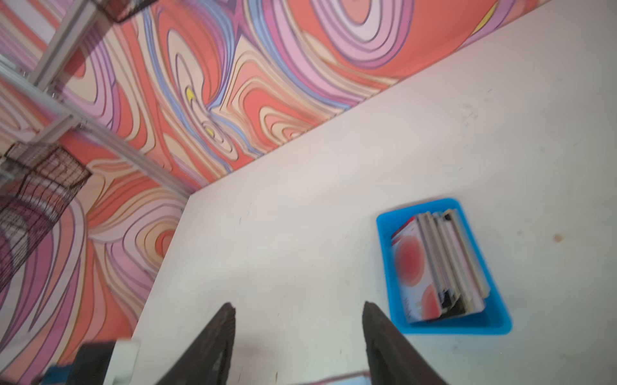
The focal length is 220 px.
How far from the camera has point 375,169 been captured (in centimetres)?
39.0

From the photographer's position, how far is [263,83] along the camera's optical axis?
1.803 feet

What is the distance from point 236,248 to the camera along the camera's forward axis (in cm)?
48.9

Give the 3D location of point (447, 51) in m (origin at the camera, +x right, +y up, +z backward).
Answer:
(0.325, 0.282, -0.461)

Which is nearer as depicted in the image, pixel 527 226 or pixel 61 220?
pixel 527 226

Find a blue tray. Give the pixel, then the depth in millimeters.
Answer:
(467, 325), 194 millimeters

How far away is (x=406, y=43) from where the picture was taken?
46.6cm

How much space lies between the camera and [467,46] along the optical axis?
43.3 centimetres

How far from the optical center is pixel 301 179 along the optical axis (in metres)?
0.49

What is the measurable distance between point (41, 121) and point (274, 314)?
2.448 ft

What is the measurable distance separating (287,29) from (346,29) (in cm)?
12.6

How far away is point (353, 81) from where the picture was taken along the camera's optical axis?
1.729ft

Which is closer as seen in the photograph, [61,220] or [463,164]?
[463,164]

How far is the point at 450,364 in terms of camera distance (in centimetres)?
21.1

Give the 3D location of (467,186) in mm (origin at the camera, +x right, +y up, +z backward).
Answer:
(231, 7, -290)

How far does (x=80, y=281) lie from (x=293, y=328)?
55.7 centimetres

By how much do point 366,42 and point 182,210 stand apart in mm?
763

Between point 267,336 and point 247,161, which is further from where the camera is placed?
point 247,161

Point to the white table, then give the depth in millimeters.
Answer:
(334,200), 406 millimeters
